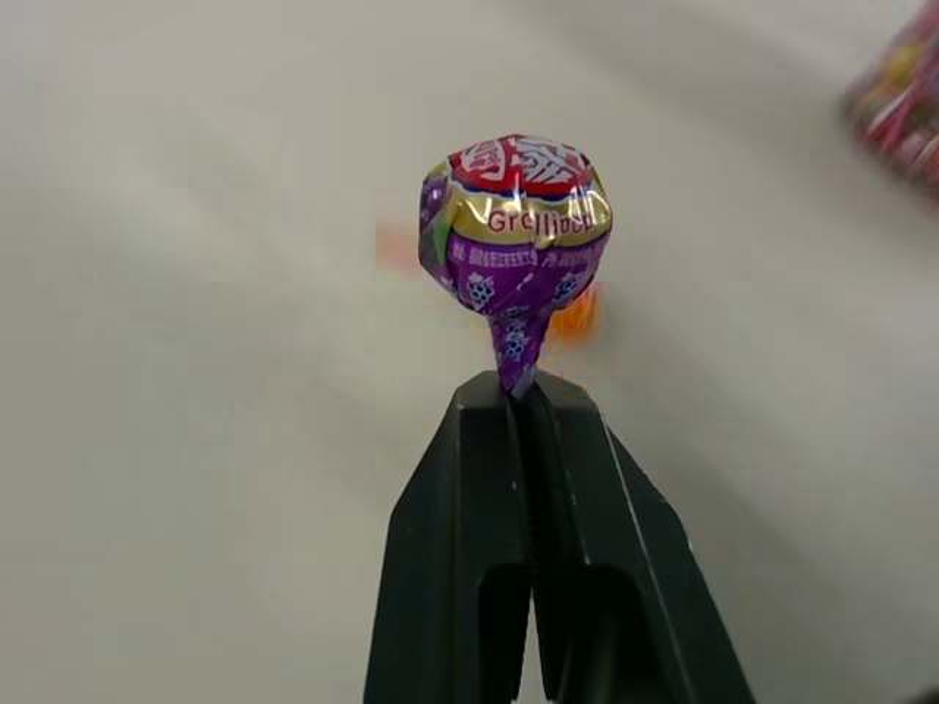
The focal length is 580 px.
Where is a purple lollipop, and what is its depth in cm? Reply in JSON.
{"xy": [517, 233], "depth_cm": 8.0}
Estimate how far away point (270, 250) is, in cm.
16.9
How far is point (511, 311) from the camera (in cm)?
8.4
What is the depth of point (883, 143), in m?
0.312
